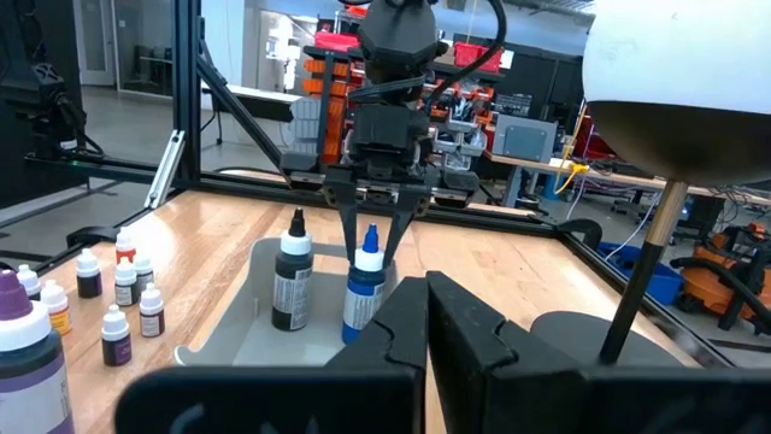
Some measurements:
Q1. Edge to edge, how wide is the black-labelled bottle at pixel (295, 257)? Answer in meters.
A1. 0.031 meters

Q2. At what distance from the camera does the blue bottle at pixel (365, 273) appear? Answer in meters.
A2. 0.343 meters

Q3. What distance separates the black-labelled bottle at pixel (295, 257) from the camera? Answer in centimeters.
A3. 35.1 centimeters

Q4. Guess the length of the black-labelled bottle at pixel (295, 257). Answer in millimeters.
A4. 118 millimeters

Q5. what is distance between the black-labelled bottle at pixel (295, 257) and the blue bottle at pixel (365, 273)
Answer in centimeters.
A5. 6.5 centimeters

